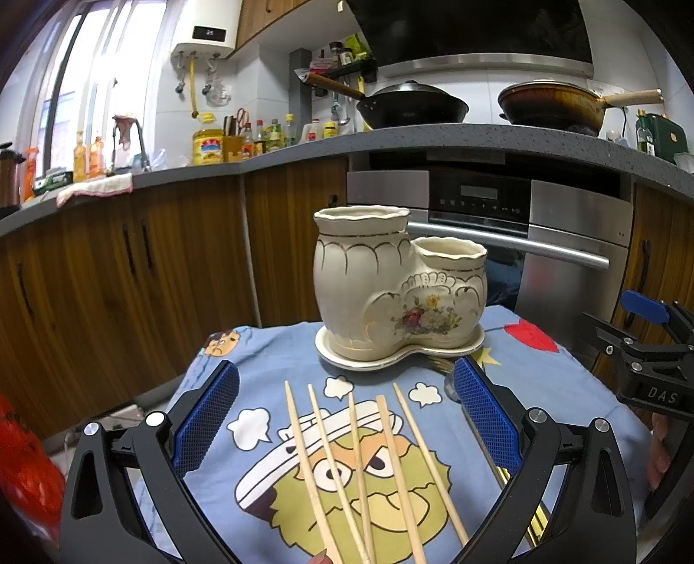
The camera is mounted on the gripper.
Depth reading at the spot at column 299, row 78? 1110 millimetres
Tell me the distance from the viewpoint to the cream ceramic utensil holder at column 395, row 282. 212 millimetres
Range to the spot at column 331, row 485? 142 millimetres
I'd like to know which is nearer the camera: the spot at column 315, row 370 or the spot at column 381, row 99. The spot at column 315, row 370
